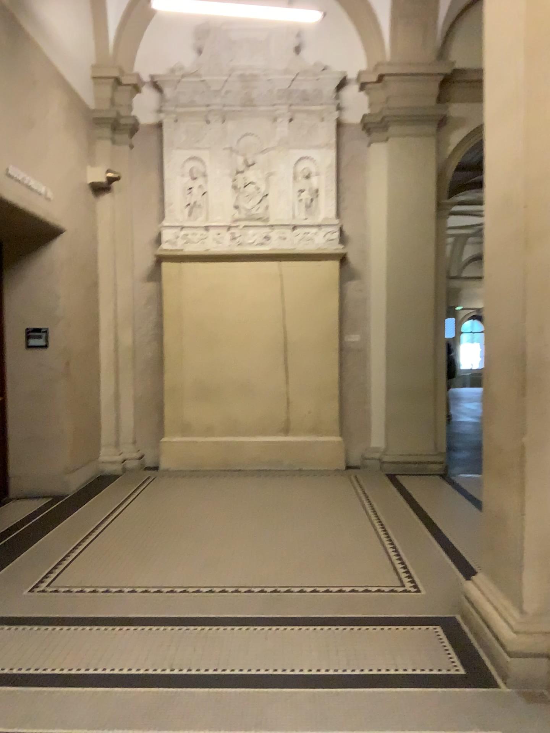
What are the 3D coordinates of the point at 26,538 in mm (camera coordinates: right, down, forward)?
(-1920, 1334, 4672)

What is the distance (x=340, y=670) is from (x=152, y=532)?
236 cm

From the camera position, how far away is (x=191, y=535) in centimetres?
475

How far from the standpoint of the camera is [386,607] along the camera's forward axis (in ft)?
11.2

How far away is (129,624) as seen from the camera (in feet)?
10.8

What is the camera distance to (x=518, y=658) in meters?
2.70

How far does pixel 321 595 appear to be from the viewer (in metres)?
3.60

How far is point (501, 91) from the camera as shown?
2855 mm

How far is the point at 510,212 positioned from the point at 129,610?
2.90m

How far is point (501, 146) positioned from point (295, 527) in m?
3.30

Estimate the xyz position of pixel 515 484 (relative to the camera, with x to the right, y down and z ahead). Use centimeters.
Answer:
(109, 55, 278)

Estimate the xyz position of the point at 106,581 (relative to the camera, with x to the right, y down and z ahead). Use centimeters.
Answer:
(-108, 138, 386)

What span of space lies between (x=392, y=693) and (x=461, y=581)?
1.11m

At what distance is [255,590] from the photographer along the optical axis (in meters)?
3.71

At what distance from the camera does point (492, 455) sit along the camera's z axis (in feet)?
9.61

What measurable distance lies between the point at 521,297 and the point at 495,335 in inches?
8.4

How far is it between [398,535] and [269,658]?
198 centimetres

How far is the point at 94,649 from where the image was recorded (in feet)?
9.89
